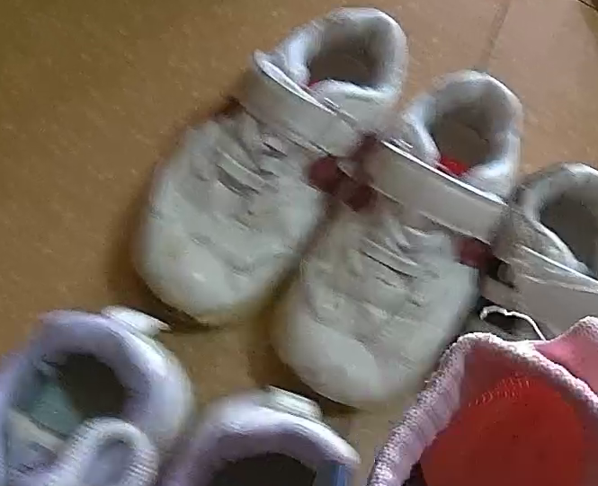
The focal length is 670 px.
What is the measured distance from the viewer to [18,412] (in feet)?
0.729

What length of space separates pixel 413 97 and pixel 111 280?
7.42 inches

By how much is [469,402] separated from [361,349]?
16.5 cm

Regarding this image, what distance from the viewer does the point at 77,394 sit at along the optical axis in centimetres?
22.9

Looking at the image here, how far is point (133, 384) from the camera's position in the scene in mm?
228

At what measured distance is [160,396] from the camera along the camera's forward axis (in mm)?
229

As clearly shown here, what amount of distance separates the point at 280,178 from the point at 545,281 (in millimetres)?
125

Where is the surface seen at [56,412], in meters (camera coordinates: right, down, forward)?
(-0.088, 0.058, 0.225)

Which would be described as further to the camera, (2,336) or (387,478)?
(2,336)

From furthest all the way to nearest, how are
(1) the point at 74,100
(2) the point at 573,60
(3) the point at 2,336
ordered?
(2) the point at 573,60 > (1) the point at 74,100 > (3) the point at 2,336

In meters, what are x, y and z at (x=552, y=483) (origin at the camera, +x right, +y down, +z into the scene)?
(0.046, 0.044, 0.112)

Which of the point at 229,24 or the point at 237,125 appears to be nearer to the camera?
the point at 237,125

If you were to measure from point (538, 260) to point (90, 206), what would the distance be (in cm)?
21.0

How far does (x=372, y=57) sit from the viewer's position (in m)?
0.316

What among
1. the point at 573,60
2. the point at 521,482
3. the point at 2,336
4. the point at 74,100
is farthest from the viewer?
the point at 573,60

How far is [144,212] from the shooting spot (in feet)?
0.973

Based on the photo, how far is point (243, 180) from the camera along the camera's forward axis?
0.294m

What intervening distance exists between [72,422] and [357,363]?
0.398 feet

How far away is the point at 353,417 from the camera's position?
0.974 ft

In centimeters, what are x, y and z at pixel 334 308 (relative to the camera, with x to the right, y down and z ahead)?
(1.5, 2.8, 28.6)

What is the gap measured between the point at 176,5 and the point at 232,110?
111mm

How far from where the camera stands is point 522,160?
14.33 inches

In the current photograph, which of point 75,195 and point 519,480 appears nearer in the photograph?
point 519,480
